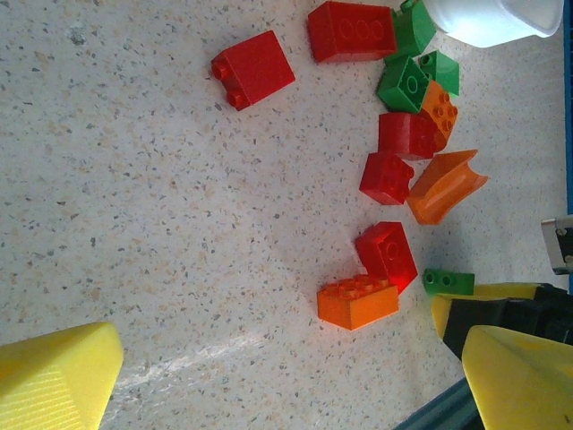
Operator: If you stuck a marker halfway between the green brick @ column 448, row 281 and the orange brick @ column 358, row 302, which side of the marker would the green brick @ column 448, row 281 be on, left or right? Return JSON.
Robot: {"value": "right"}
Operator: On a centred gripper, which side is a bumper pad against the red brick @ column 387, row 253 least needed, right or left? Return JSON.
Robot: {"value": "left"}
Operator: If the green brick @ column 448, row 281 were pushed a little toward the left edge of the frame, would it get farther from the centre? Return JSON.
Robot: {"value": "no"}
